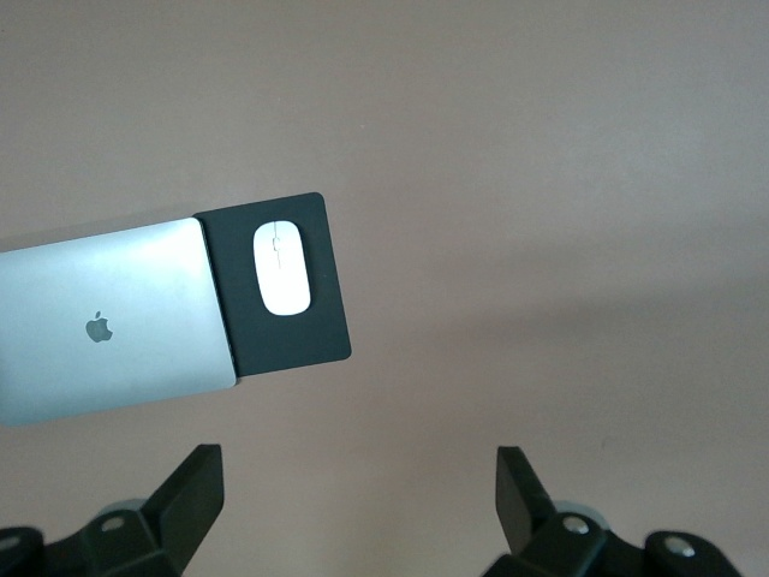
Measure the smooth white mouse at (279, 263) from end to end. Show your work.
Physical size ≈ 11.4 cm
Opposite edges: (273, 221), (288, 315)
Apparent size = √((288 - 273)² + (315 - 221)²) = 95 px
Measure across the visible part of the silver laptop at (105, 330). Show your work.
Physical size ≈ 21.1 cm
Opposite edges: (89, 236), (119, 406)
Apparent size = √((119 - 89)² + (406 - 236)²) = 173 px
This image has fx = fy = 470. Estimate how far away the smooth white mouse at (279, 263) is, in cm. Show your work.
Depth = focal length · physical size / apparent size = 470 · 11.4 / 95 = 56.4 cm
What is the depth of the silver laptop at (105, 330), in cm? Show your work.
Depth = focal length · physical size / apparent size = 470 · 21.1 / 173 = 57.3 cm
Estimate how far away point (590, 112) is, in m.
0.551
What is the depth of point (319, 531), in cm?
61.7
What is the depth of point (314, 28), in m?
0.531
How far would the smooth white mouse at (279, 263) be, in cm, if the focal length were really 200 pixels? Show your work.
Depth = focal length · physical size / apparent size = 200 · 11.4 / 95 = 24.0 cm
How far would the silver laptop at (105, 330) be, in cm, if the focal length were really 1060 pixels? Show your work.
Depth = focal length · physical size / apparent size = 1060 · 21.1 / 173 = 129.3 cm
